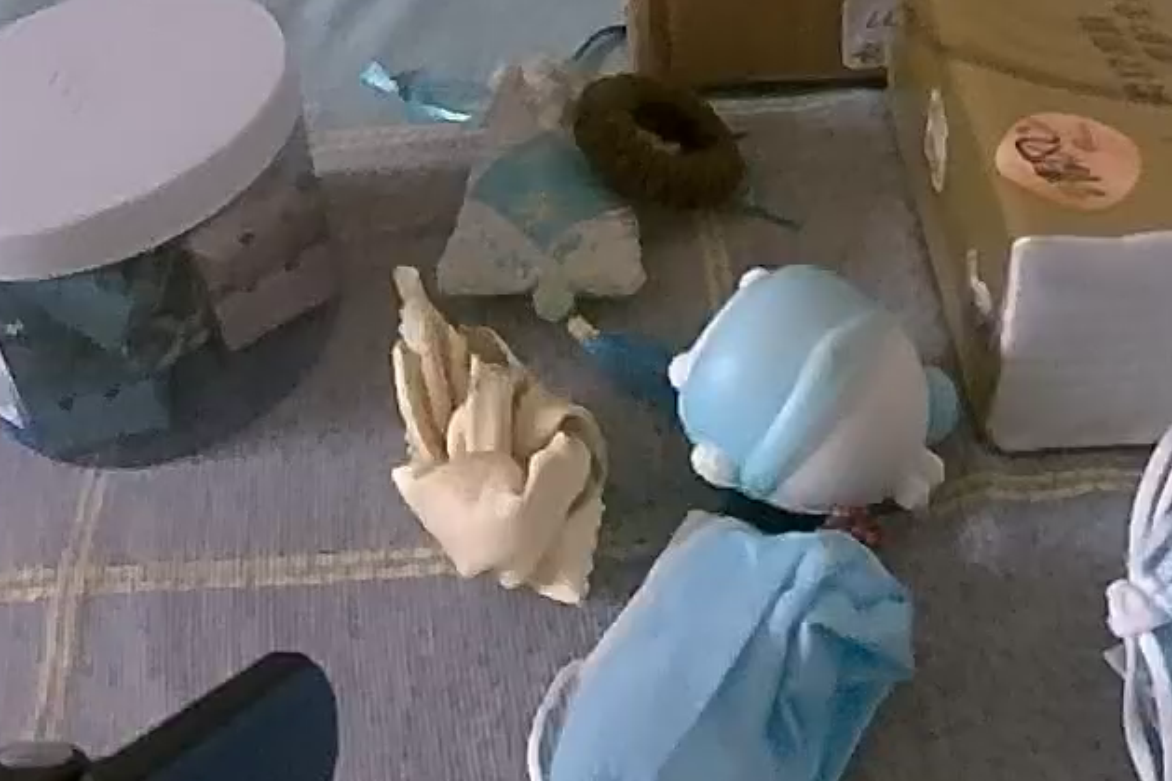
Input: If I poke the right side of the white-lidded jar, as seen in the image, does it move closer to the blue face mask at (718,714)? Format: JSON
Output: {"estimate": "no"}
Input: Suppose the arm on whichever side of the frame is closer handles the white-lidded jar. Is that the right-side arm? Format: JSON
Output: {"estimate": "no"}
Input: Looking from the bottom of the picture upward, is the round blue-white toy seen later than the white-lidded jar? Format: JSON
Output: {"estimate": "no"}
